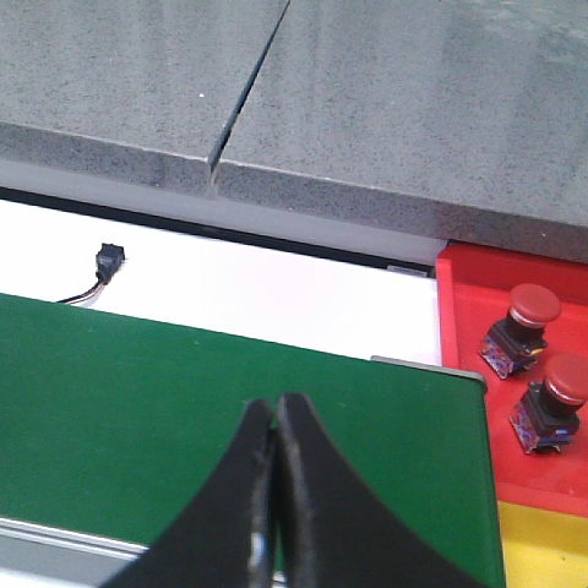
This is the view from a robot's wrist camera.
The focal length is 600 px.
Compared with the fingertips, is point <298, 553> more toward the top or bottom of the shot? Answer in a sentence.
Point <298, 553> is nearer the bottom of the shot than the fingertips.

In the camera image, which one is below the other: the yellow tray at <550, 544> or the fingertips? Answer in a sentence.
In the camera image, the yellow tray at <550, 544> is below the fingertips.

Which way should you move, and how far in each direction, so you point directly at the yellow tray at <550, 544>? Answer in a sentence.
Move the gripper 17.7 centimetres right and 22.9 centimetres down.

